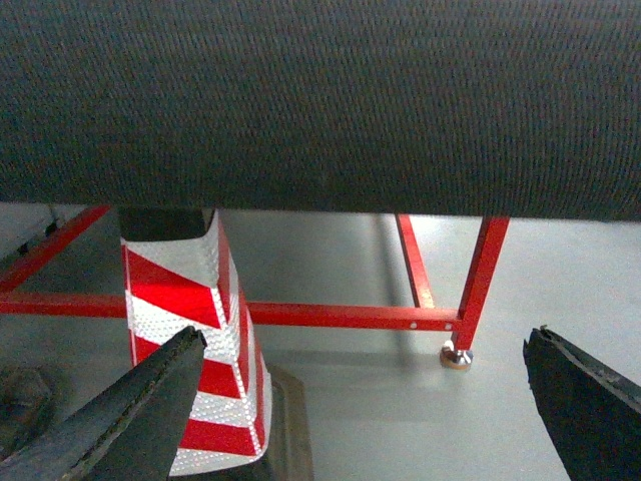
[request] Can you tell me whether point (150, 292) or point (343, 50) is closer to the camera?
[reply] point (343, 50)
[request] What's the additional depth of point (219, 371) compared with point (30, 91) (inches)?
[reply] 18.6
[request] Given point (568, 77) and point (211, 343), return the one farther from the camera.
[reply] point (211, 343)
